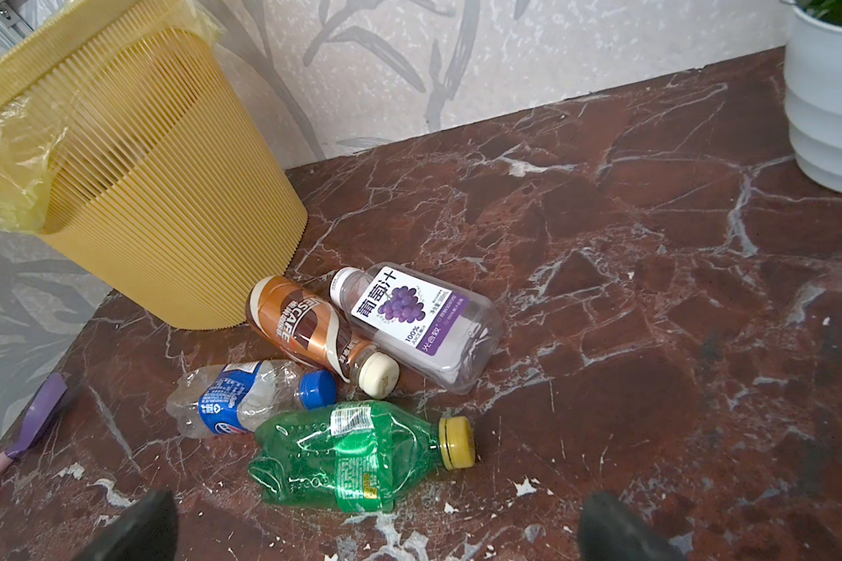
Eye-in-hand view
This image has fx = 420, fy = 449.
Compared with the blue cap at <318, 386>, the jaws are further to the right in the image.
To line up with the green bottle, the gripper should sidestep left.
